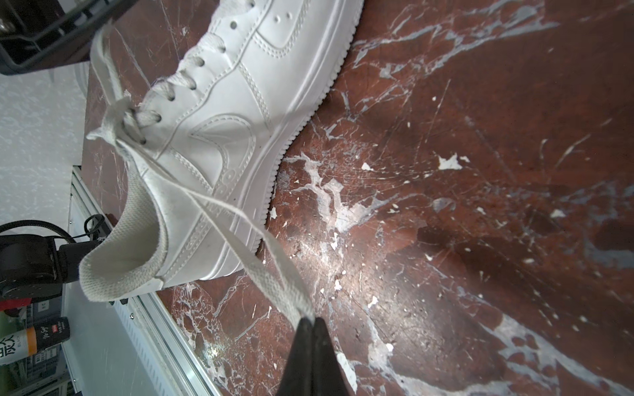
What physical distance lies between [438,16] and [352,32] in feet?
0.173

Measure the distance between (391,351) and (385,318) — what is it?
21 millimetres

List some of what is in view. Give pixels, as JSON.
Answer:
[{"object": "bottle label", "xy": [34, 338]}]

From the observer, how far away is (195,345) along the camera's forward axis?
0.289 m

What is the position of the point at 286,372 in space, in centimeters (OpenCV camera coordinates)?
(-0.7, 4.8, 6.6)

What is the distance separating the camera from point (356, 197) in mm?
164

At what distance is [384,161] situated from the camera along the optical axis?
0.152 meters

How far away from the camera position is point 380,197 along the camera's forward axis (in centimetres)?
15.4

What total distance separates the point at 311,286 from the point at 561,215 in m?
0.157

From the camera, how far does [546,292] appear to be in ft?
0.365

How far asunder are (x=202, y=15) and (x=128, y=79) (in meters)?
0.214

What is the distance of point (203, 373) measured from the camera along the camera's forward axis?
280 millimetres

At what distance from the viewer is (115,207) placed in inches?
16.87

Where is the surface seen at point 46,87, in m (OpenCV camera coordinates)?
(-0.579, -0.233, 0.493)

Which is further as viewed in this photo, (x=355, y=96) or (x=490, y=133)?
(x=355, y=96)

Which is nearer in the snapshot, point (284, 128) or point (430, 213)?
point (430, 213)

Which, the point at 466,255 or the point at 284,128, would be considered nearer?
the point at 466,255

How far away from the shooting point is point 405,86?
0.470ft
